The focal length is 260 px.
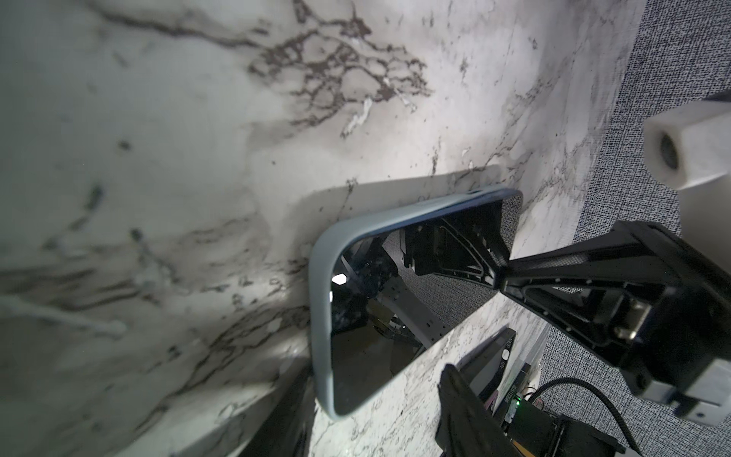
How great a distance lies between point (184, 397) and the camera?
66 millimetres

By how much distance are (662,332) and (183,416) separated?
0.221m

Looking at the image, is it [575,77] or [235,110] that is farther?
[575,77]

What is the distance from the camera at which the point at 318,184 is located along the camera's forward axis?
0.078m

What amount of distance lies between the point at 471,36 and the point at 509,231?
107mm

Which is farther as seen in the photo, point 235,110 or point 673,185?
point 673,185

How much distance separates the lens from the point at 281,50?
0.061m

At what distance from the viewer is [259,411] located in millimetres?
84

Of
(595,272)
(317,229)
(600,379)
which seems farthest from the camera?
(600,379)

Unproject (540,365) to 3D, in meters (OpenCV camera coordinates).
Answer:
(0.440, 0.325, 0.680)

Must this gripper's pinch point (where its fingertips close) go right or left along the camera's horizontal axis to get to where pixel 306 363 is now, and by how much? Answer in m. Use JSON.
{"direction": "left", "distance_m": 0.024}

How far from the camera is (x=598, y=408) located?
0.606m

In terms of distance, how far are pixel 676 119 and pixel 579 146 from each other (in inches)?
9.49

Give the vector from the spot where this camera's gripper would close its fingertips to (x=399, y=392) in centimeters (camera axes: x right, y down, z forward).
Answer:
(1.6, 3.7, 5.9)

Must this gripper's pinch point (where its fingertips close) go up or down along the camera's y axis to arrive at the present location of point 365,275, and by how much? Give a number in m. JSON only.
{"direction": "up", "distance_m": 0.037}

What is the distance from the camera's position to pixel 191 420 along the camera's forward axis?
6.9 centimetres

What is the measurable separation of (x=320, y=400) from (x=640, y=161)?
0.683 metres

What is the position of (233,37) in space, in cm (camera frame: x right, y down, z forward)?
(-3.0, -3.9, 5.4)

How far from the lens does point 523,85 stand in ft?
0.534

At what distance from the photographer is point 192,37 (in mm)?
50

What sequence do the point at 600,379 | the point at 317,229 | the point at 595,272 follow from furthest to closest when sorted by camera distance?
the point at 600,379, the point at 595,272, the point at 317,229

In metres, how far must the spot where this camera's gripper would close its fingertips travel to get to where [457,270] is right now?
0.077

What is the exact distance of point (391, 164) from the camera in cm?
9.8

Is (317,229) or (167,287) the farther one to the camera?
(317,229)

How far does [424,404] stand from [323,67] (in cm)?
20.2

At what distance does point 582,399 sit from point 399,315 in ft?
2.594

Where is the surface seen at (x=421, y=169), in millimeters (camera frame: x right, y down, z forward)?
(20, -26, 111)
